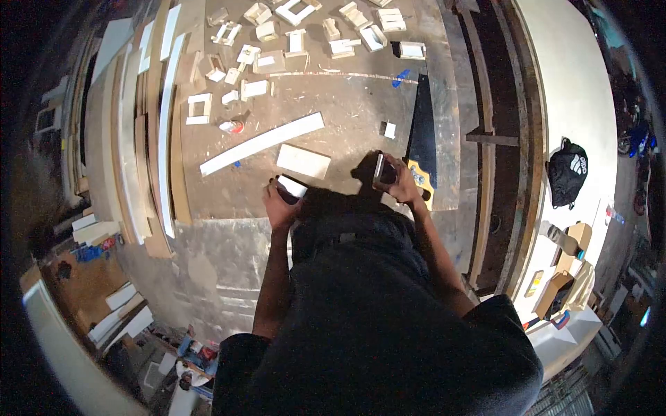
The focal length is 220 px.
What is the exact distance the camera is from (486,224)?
1151 mm

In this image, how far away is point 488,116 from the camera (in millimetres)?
943

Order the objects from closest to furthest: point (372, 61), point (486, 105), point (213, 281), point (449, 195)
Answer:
point (372, 61) < point (449, 195) < point (486, 105) < point (213, 281)

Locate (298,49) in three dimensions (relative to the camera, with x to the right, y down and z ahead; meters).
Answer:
(-0.116, -0.471, 0.506)

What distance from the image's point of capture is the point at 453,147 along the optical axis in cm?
56.4

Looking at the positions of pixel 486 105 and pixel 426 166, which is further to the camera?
pixel 486 105

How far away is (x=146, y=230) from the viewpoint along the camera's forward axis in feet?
2.195

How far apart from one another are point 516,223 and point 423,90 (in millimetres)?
818

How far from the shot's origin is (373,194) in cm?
63.9

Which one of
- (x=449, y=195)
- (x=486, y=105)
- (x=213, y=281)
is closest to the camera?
(x=449, y=195)

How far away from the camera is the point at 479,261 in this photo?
4.169 feet

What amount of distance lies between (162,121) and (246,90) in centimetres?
36.6

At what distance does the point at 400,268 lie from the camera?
39.1cm

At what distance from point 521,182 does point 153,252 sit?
5.826ft

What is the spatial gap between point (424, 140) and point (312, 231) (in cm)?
40.0

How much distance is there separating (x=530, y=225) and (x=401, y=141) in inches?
28.55

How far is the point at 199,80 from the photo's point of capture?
0.527 metres

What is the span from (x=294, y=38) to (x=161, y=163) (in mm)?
646

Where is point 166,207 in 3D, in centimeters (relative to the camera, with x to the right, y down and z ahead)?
(-67.6, 0.3, 65.1)

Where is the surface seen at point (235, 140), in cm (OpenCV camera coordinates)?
(-33.0, -21.4, 61.3)

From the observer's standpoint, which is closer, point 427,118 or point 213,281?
point 427,118

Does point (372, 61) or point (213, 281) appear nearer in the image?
point (372, 61)

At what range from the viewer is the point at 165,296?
62.70 inches
